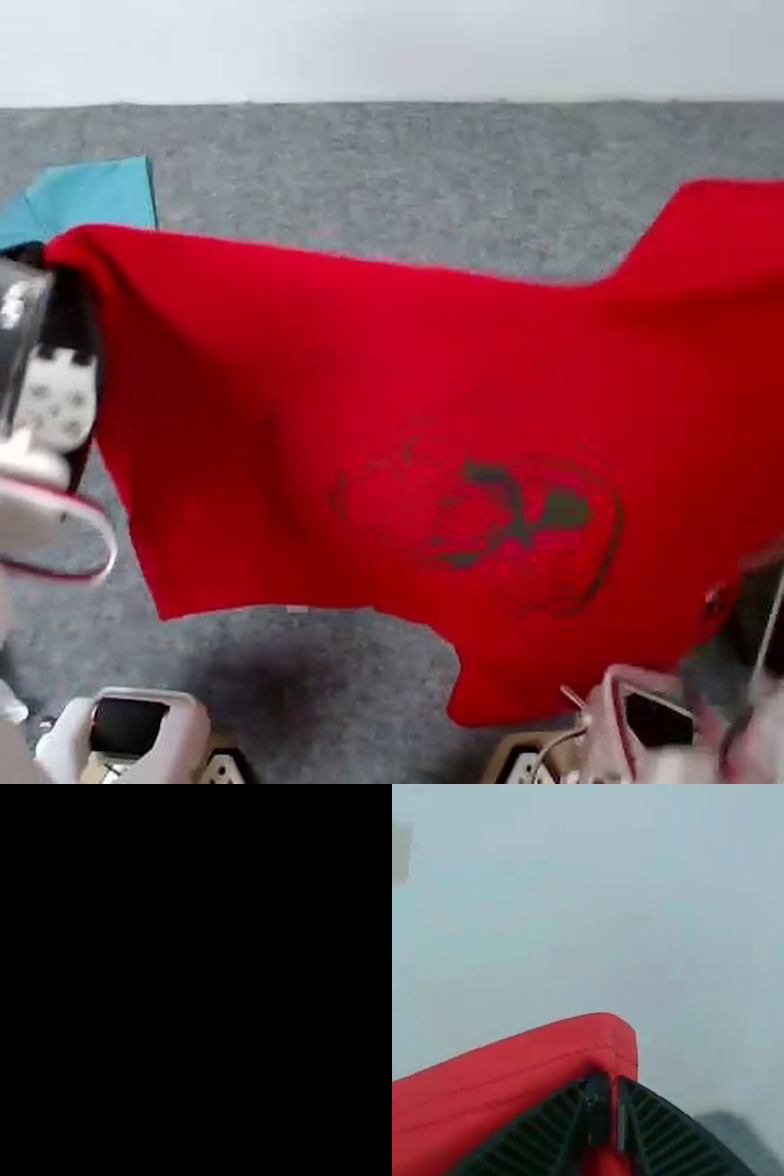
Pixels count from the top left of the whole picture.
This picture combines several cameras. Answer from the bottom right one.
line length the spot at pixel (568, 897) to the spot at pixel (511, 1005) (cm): 14.2
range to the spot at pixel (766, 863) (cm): 56.8
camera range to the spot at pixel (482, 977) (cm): 53.4
